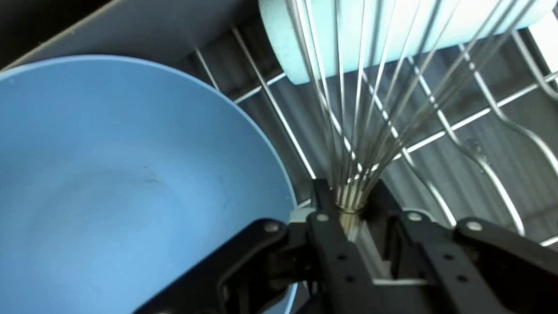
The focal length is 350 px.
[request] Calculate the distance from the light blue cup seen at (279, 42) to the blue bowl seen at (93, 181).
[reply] 13.4 cm
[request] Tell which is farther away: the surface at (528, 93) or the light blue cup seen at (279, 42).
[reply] The surface at (528, 93)
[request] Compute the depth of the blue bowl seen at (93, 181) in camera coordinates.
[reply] 20.9 cm
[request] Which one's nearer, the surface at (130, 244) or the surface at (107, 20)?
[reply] The surface at (107, 20)
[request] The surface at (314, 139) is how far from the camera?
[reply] 24.3 cm
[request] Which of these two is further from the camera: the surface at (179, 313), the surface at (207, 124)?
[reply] The surface at (207, 124)
